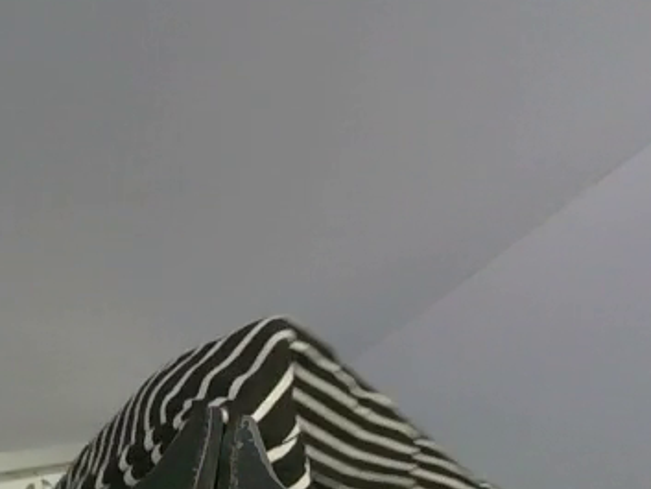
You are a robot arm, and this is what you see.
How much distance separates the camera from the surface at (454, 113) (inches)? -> 21.8 inches
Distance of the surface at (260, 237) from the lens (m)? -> 0.560 meters
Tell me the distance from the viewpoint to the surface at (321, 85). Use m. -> 0.443 meters
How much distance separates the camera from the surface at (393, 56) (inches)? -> 17.9 inches
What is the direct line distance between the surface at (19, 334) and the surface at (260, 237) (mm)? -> 194 millimeters
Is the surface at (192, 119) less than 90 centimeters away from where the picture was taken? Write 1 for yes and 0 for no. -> 1
